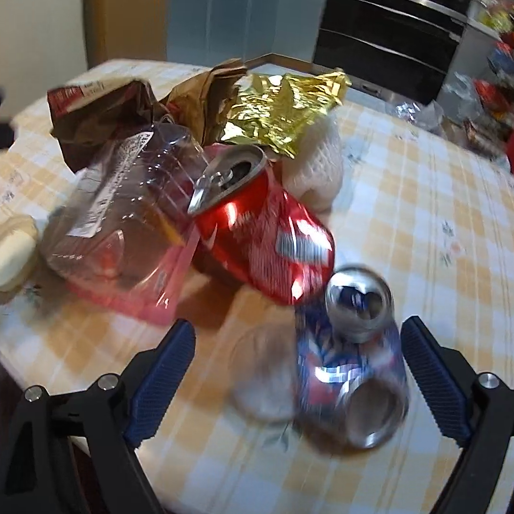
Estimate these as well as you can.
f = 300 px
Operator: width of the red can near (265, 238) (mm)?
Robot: 101 millimetres
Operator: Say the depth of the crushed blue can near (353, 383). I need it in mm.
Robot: 166 millimetres
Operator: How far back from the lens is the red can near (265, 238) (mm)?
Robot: 153 millimetres
